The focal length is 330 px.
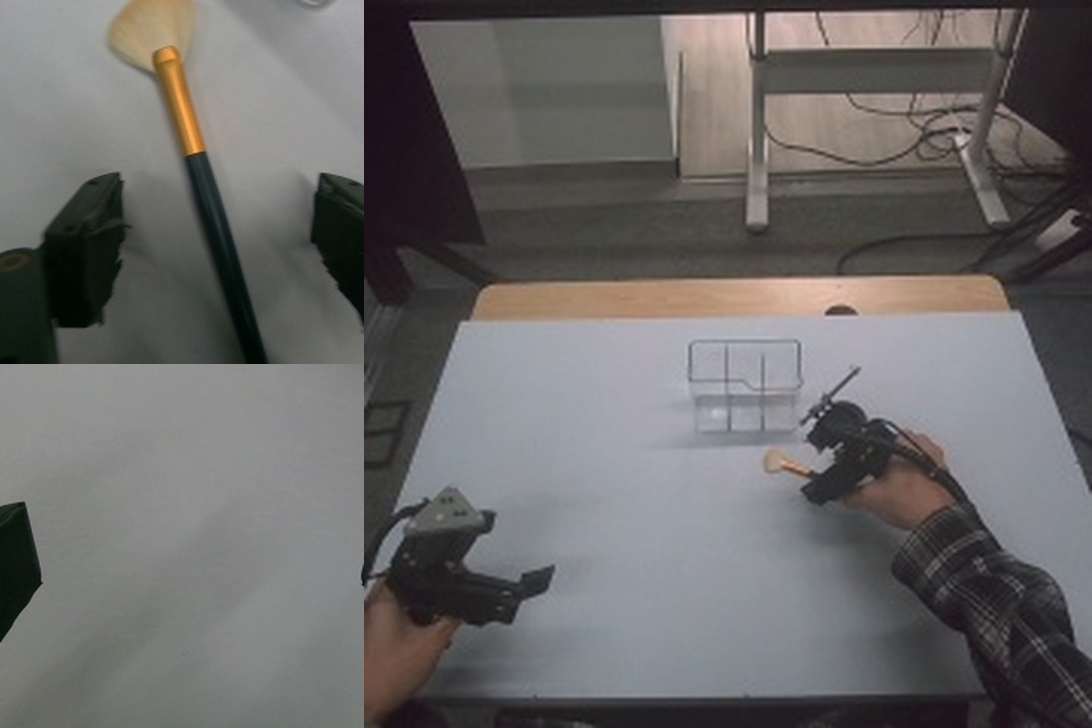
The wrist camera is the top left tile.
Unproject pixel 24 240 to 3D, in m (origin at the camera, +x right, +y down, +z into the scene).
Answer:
(-0.051, 0.019, 0.108)

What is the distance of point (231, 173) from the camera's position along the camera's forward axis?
4.26 inches

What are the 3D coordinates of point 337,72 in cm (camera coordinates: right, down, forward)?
(5.2, -3.7, 11.0)

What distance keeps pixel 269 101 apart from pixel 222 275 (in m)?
0.059

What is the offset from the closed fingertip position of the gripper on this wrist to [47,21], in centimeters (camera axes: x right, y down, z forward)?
(-5.7, -6.1, 0.1)

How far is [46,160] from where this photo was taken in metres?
0.110

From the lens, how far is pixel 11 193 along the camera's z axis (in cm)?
10.9

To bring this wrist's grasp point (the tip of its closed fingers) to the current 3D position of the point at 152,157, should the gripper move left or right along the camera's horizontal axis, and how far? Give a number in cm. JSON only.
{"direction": "left", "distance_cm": 2.0}

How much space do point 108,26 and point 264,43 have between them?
0.053m

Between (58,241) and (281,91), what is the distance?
84 mm

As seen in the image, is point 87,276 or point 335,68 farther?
point 335,68

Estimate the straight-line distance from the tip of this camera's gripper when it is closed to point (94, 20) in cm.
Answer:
7.4

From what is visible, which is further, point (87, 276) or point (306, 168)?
point (306, 168)

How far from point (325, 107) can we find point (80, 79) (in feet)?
0.270

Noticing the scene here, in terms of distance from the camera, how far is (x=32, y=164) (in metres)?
0.110

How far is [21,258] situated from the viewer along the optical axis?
0.064 m

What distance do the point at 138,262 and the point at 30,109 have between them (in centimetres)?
6.2

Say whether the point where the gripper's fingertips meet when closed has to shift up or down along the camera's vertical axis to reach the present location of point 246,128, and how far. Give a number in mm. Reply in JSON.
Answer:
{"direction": "up", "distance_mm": 24}

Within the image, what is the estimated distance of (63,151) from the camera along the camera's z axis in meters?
0.110

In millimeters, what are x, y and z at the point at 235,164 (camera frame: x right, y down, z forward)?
(18, -6, 108)

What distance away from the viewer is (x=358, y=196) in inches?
3.00

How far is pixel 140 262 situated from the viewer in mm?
107

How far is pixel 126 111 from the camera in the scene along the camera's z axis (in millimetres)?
110
